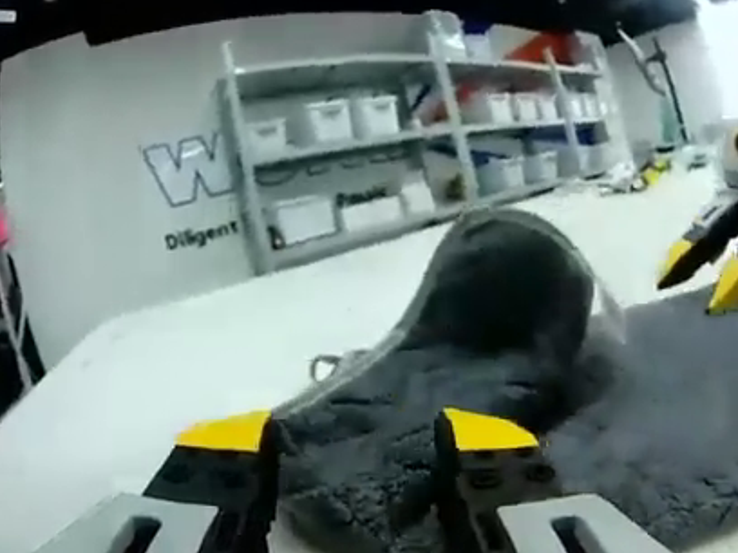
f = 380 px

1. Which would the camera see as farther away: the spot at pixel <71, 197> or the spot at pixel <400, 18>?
spot at pixel <400, 18>
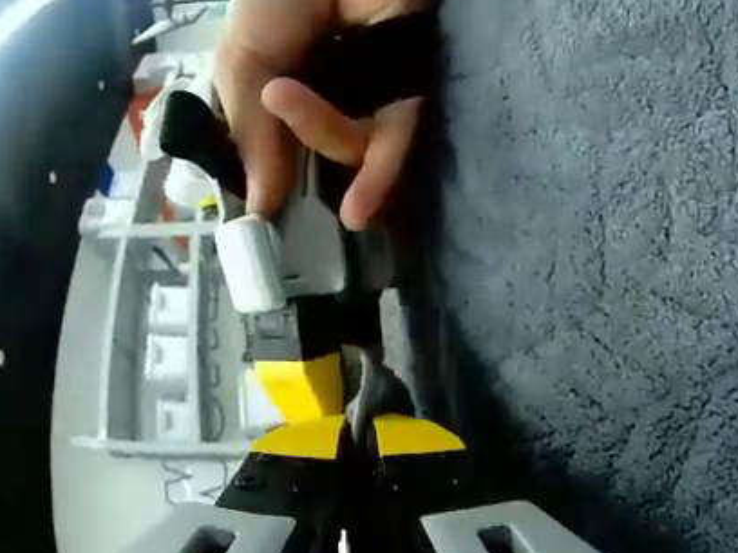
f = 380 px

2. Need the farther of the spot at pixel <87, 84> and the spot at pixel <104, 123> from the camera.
spot at pixel <104, 123>
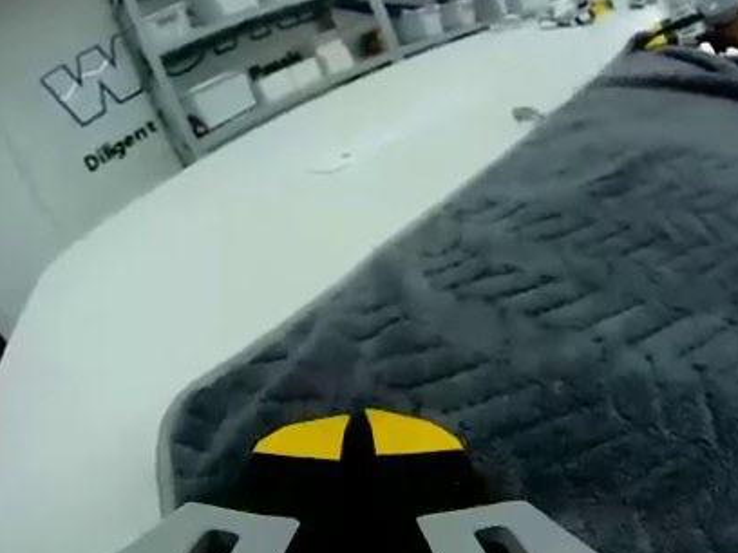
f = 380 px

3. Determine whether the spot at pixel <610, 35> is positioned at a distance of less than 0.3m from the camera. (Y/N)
N
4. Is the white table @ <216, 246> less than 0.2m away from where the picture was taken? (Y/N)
N
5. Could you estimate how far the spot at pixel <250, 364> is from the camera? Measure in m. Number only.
0.16
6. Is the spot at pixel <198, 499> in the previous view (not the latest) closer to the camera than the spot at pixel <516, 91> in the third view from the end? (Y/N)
Y
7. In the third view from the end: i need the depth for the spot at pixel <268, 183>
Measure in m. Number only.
2.59
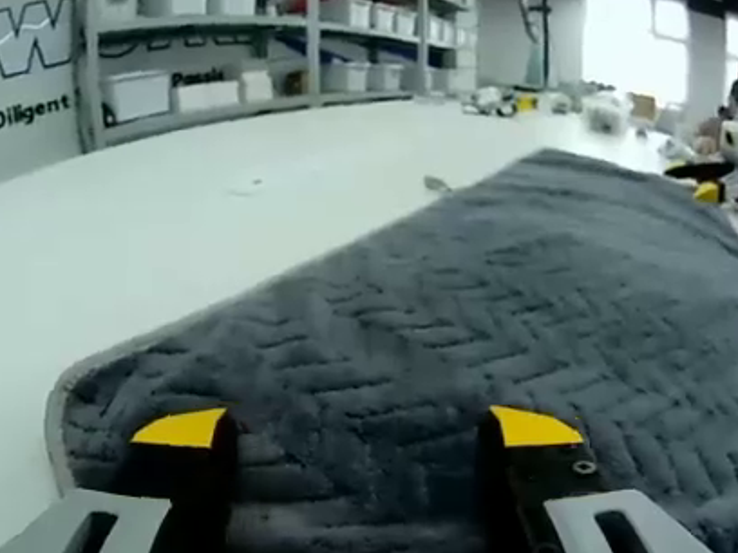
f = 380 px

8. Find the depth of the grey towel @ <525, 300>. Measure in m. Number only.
0.19
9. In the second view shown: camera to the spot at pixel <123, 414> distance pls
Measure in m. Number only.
1.98
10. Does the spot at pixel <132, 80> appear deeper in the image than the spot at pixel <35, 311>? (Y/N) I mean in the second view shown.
Y
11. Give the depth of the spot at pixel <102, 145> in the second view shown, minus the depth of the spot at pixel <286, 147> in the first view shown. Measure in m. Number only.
1.08
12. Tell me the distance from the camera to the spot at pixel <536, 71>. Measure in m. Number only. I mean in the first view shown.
2.97
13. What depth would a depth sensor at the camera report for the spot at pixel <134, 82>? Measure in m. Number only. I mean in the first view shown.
2.09
